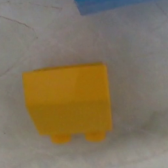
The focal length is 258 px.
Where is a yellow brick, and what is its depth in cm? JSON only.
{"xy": [68, 102], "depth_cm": 9.9}
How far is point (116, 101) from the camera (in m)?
0.123
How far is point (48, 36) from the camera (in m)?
0.126
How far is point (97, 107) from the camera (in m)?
0.098
